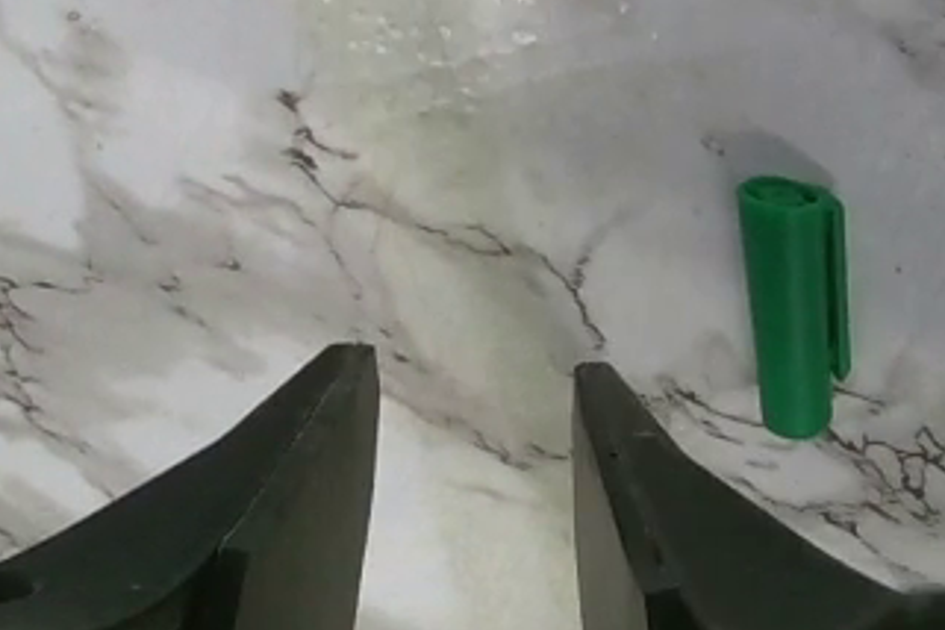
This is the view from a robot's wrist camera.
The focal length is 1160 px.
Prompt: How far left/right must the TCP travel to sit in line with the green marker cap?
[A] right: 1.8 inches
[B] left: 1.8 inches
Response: [A] right: 1.8 inches

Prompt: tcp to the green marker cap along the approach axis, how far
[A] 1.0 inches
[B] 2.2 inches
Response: [A] 1.0 inches

